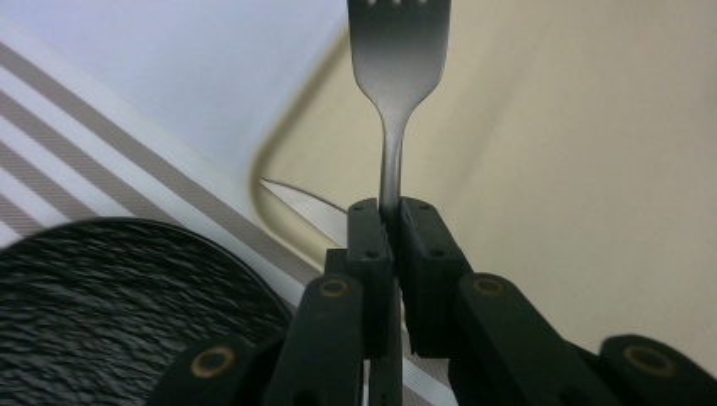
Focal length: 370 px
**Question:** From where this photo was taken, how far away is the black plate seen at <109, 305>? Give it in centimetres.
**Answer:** 18.6 centimetres

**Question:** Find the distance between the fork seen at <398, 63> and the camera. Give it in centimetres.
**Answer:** 9.0 centimetres

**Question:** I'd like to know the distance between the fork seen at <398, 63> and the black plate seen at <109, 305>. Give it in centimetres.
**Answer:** 18.8 centimetres

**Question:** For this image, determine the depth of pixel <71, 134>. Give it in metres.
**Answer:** 0.209 metres

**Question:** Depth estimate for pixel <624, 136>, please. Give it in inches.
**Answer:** 7.8 inches

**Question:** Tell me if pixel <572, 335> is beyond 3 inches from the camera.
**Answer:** yes

